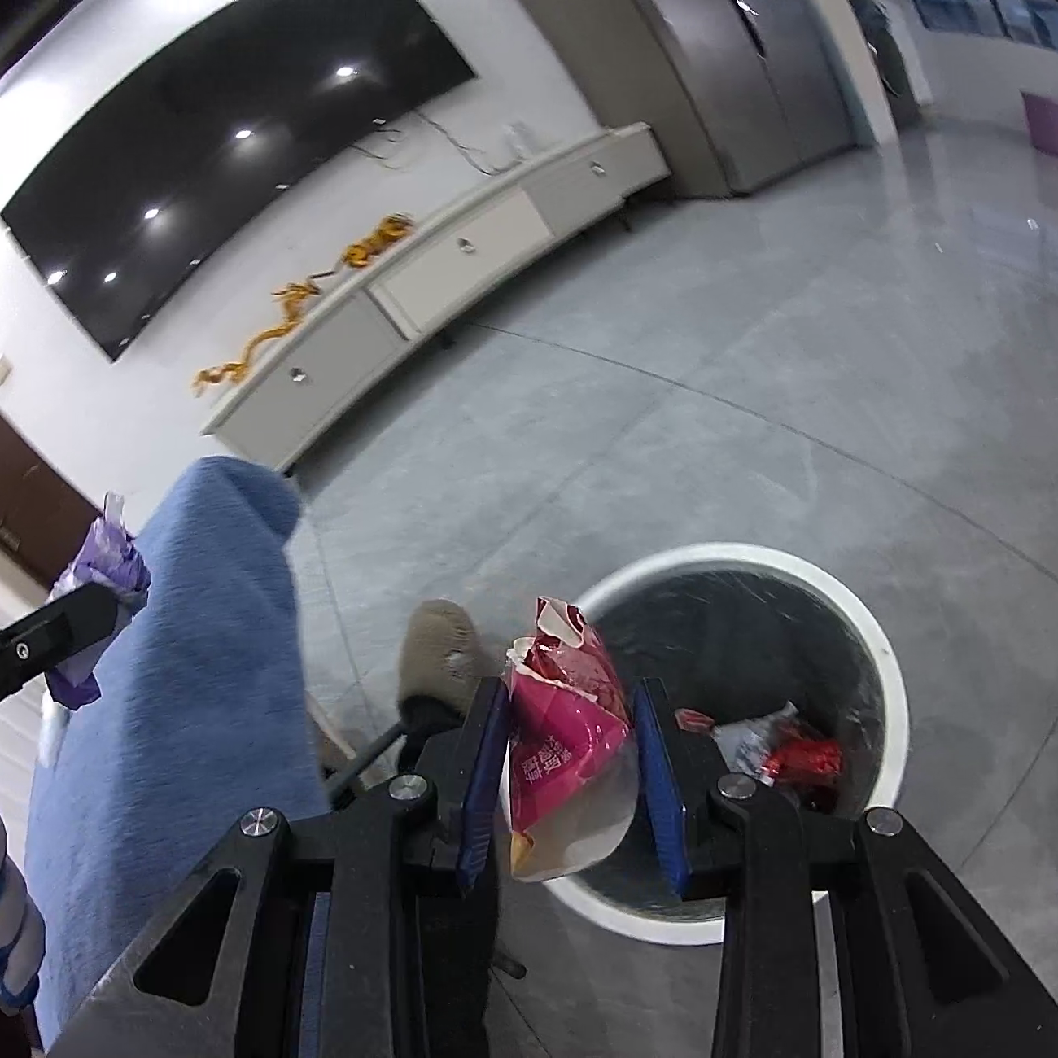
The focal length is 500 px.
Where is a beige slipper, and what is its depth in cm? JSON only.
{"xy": [439, 662], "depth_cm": 62.5}
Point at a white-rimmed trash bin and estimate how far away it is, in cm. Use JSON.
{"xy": [742, 630], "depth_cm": 36.1}
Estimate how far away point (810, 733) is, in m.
0.37
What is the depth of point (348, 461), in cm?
141.5
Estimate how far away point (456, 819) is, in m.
0.07
